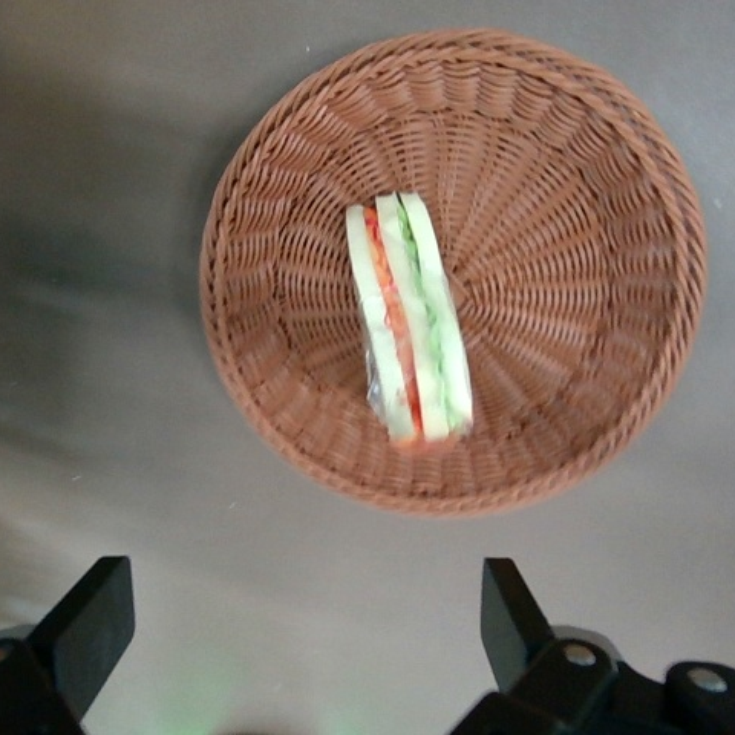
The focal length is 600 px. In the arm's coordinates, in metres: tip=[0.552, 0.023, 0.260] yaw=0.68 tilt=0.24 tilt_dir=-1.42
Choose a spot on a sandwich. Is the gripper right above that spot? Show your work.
Sandwich: at (408, 319)
Spot straight below the gripper: (370, 358)
Gap right in the image: about 0.019 m
Gap up in the image: about 0.019 m
Image right, in the arm's axes = (cos(yaw), sin(yaw)) = (cos(0.68), sin(0.68)) = (0.778, 0.629)
Image up, in the arm's axes = (-sin(yaw), cos(yaw)) = (-0.629, 0.778)
Move = gap right * image right + gap up * image up = 0.019 * (0.778, 0.629) + 0.019 * (-0.629, 0.778) = (0.003, 0.027) m
New position = tip + move = (0.552, 0.023) + (0.003, 0.027) = (0.555, 0.050) m
Distance to move = sqrt(0.003^2 + 0.027^2) = 0.027 m
Lined up (within 0.02 m)? 0.027 >= 0.02, so no
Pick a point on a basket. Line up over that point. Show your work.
Basket: at (627, 383)
Spot straight below the gripper: (370, 358)
Gap right in the image: about 0.156 m
Gap up in the image: about -0.033 m
Image right, in the arm's axes = (cos(yaw), sin(yaw)) = (cos(0.68), sin(0.68)) = (0.778, 0.629)
Image up, in the arm's axes = (-sin(yaw), cos(yaw)) = (-0.629, 0.778)
Move = gap right * image right + gap up * image up = 0.156 * (0.778, 0.629) + (-0.033) * (-0.629, 0.778) = (0.142, 0.072) m
New position = tip + move = (0.552, 0.023) + (0.142, 0.072) = (0.694, 0.095) m
Distance to move = sqrt(0.142^2 + 0.072^2) = 0.159 m
Lined up before the move (within 0.02 m)? 0.159 >= 0.02, so no
